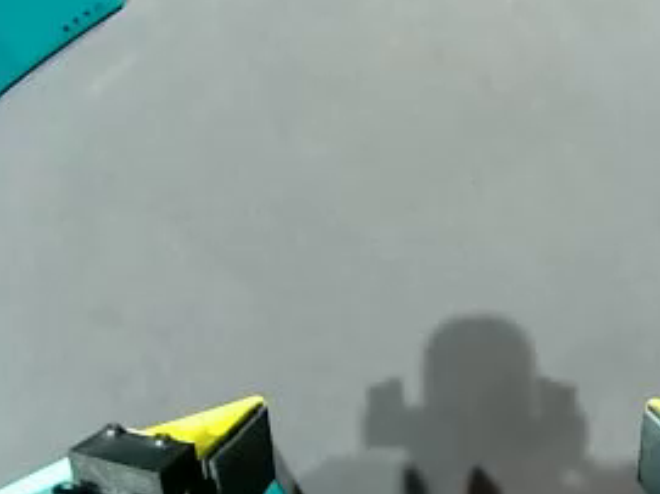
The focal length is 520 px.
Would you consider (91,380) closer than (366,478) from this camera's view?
No

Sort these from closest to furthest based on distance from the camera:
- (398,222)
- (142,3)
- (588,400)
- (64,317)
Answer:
(588,400)
(398,222)
(64,317)
(142,3)

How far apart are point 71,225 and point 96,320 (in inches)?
3.35

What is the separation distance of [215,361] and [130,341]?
7.3cm

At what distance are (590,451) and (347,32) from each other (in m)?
0.362

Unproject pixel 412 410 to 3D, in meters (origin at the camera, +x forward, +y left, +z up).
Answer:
(0.311, -0.048, -0.103)

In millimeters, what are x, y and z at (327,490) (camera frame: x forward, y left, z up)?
(307, 10, -155)

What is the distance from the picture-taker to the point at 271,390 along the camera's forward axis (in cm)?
33.2

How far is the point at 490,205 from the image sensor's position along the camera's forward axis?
0.335m

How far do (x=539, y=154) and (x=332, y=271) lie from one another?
166 millimetres

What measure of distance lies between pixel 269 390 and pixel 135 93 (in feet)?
0.905

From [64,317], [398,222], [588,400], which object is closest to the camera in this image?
[588,400]

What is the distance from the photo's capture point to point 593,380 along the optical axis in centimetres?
29.1

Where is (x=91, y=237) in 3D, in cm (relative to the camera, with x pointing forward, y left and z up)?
(39.2, 19.9, 0.6)

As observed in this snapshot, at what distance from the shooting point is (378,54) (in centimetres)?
38.5

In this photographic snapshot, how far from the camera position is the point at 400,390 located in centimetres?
31.6

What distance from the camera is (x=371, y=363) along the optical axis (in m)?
0.324

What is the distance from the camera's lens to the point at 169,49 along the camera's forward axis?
42.9 cm

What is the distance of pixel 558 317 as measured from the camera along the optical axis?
12.07 inches

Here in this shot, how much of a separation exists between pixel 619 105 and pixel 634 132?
25 millimetres

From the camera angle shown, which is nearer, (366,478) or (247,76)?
(366,478)

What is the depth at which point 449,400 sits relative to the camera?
0.307 meters

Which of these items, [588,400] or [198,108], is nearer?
[588,400]
